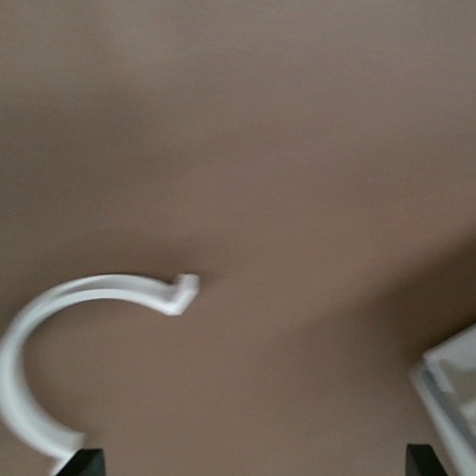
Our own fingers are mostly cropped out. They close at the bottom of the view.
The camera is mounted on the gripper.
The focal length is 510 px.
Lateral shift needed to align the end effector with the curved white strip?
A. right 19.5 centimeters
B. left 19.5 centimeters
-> B
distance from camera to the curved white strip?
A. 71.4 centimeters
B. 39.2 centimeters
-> B
